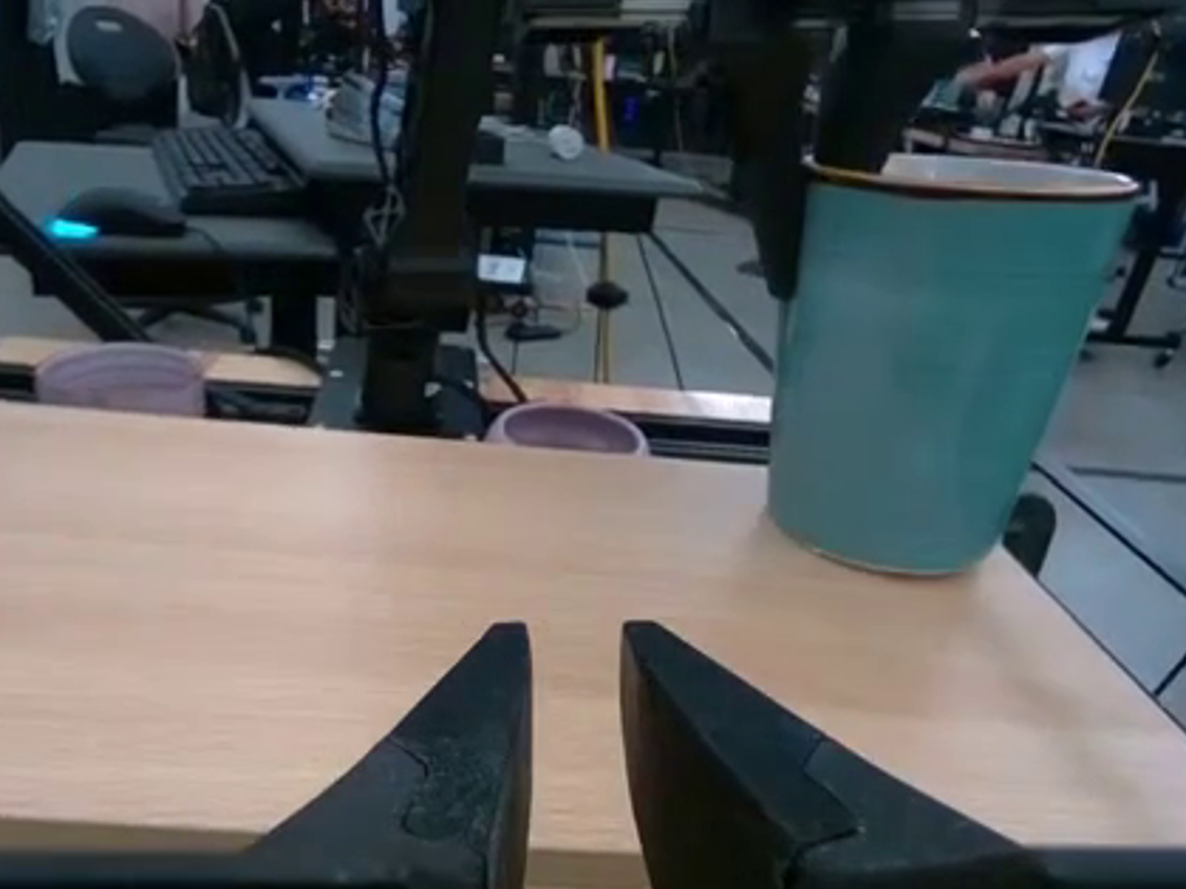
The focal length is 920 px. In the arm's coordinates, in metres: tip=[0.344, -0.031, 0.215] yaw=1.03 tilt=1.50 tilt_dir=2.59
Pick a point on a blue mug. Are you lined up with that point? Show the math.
Blue mug: at (960, 247)
Spot straight below the gripper: below the image
Offset right in the image ≈ 0.113 m
Offset up in the image ≈ 0.166 m
Image right, in the arm's axes = (cos(yaw), sin(yaw)) = (cos(1.03), sin(1.03)) = (0.515, 0.857)
Image up, in the arm's axes = (-sin(yaw), cos(yaw)) = (-0.857, 0.515)
Move = offset right · image right + offset up · image up = 0.113 · (0.515, 0.857) + 0.166 · (-0.857, 0.515) = (-0.084, 0.182) m
Target = tip + move = (0.344, -0.031) + (-0.084, 0.182) = (0.260, 0.151) m
Distance to move = √((-0.084)² + 0.182²) = 0.200 m
Lined up (within 0.02 m)? 0.200 ≥ 0.02, so no
